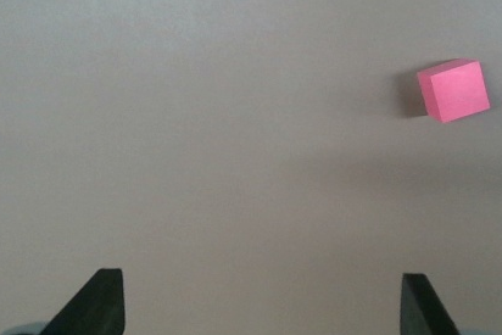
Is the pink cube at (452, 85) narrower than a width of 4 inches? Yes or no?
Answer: yes
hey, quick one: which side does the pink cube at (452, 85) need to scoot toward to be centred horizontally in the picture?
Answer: left
